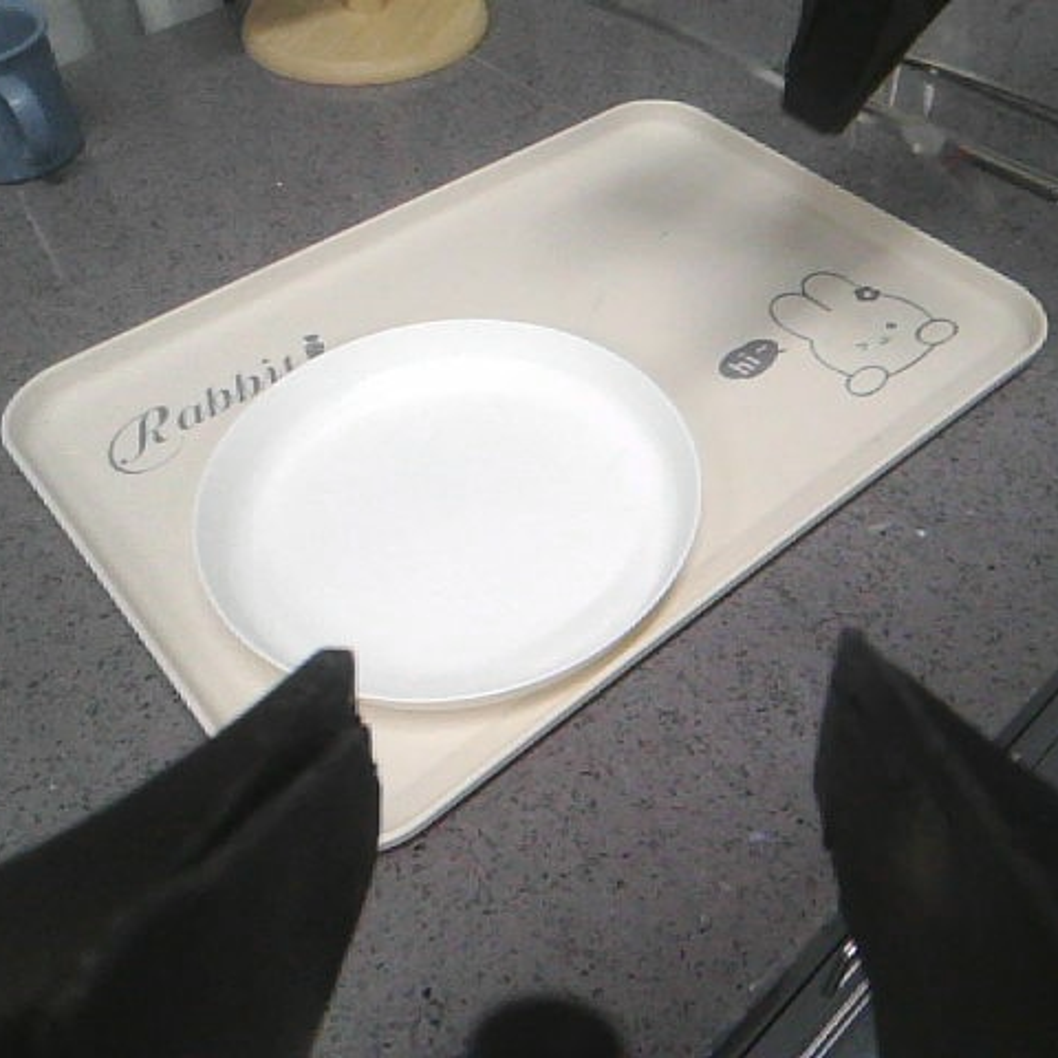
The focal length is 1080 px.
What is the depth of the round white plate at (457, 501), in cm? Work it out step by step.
Real size ≈ 18.0 cm
Edges: (196, 555), (696, 471)
Apparent size = √((696 - 196)² + (555 - 471)²) = 507 px
Depth = focal length · real size / apparent size = 1080 · 18.0 / 507 = 38.3 cm
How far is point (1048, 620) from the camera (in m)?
0.376
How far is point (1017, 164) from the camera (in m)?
0.555
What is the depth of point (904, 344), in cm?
46.8
